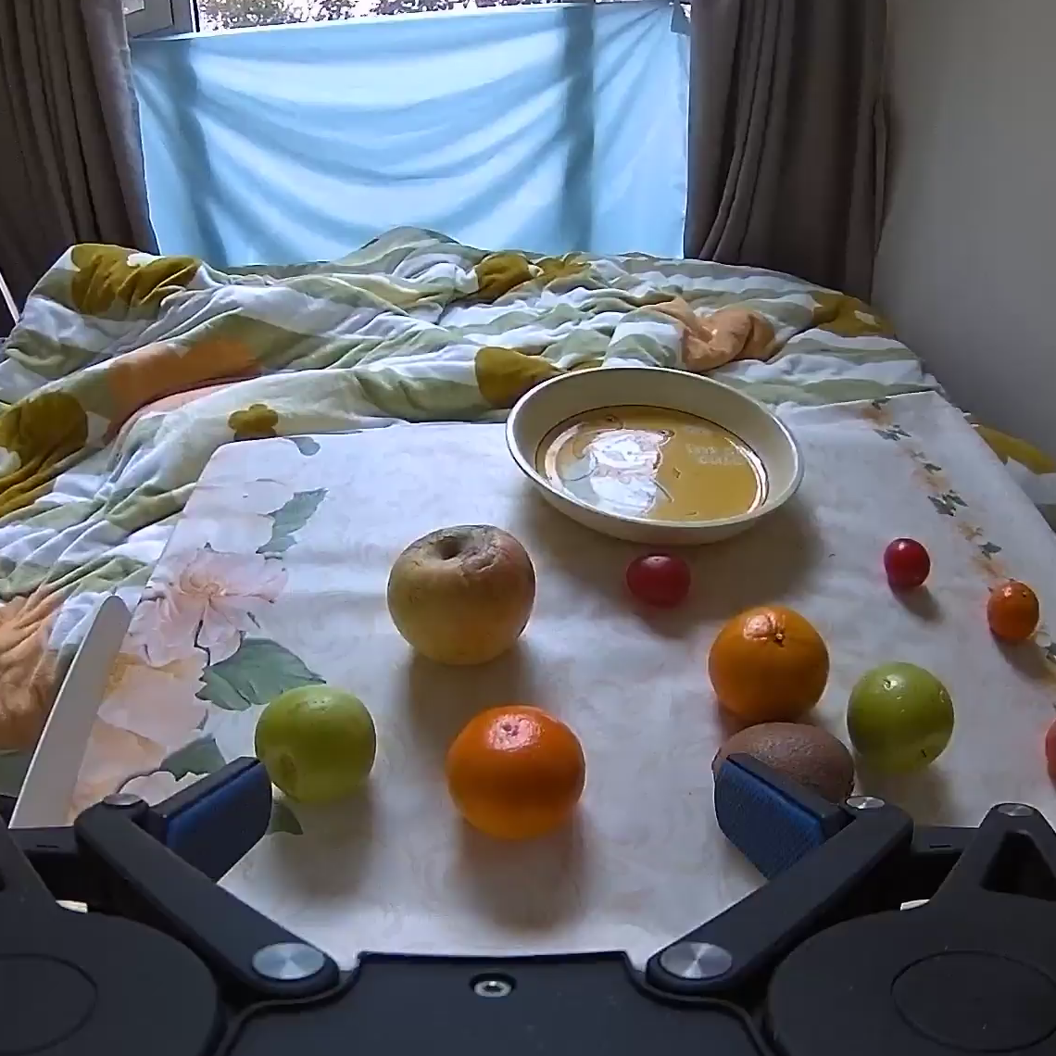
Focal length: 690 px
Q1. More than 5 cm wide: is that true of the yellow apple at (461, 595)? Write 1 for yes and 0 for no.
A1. 1

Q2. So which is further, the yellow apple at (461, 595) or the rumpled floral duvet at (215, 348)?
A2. the rumpled floral duvet

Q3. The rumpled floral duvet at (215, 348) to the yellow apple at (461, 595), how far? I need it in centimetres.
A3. 79.6 cm

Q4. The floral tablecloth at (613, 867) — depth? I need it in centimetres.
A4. 26.6 cm

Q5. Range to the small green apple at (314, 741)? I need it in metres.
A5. 0.267 m

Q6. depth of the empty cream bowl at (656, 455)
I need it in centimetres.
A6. 45.8 cm

